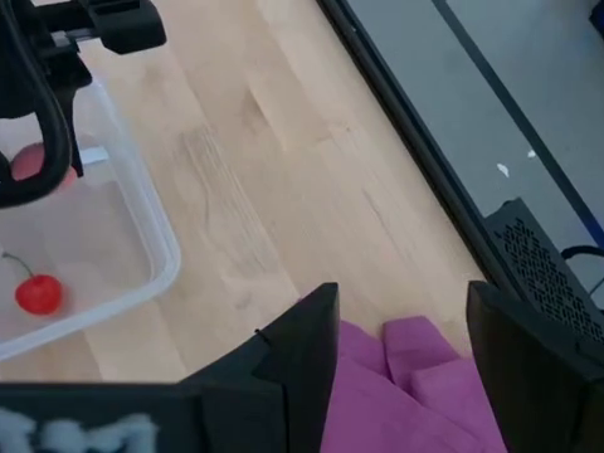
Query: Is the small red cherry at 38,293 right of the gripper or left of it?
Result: Pretty sure it's left.
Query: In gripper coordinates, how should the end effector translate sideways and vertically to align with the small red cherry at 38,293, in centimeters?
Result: To line the gripper up with the small red cherry at 38,293 in its own frame, it should move 21.3 centimeters to the left and 7.0 centimeters down.
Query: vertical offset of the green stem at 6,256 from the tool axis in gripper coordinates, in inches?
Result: In the tool frame, the vertical correction needed to align with the green stem at 6,256 is 2.2 inches down.
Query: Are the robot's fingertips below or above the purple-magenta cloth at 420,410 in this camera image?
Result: The robot's fingertips appear above the purple-magenta cloth at 420,410 in the camera image.
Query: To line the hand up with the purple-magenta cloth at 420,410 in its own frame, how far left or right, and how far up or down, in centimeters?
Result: It's 2.9 centimeters to the right and 15.7 centimeters down in the gripper's frame.
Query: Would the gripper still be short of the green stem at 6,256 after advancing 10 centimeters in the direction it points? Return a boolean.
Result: true
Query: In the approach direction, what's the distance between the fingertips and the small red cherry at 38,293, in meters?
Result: Around 0.125 meters to go.
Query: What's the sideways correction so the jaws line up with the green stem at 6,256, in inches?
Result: Approximately 9.8 inches to the left.
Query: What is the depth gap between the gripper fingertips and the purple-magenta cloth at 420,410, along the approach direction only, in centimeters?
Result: 12.0 centimeters ahead.
